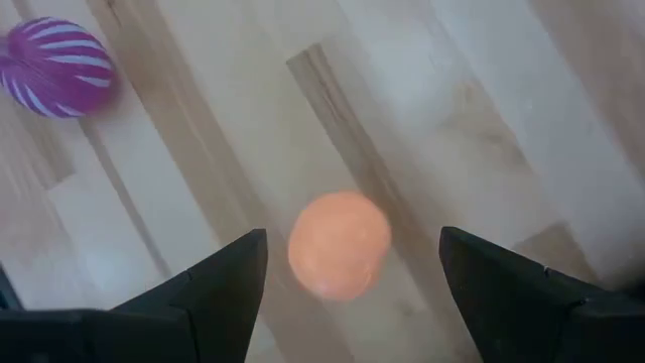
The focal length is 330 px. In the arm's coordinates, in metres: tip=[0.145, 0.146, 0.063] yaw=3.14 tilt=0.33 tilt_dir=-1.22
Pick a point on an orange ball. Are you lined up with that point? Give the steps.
Orange ball: at (340, 245)
Spot straight below the gripper: (357, 218)
Error right in the image ~ -0.007 m
Error up in the image ~ -0.012 m
Image right, in the arm's axes = (cos(yaw), sin(yaw)) = (cos(3.14), sin(3.14)) = (-1.000, 0.002)
Image up, in the arm's axes = (-sin(yaw), cos(yaw)) = (-0.002, -1.000)
Move = error right * image right + error up * image up = -0.007 * (-1.000, 0.002) + (-0.012) * (-0.002, -1.000) = (0.007, 0.012) m
Target = tip + move = (0.145, 0.146) + (0.007, 0.012) = (0.152, 0.158) m
Distance to move = sqrt(0.007**2 + 0.012**2) = 0.014 m
Lined up (within 0.02 m)? 0.014 < 0.02, so yes
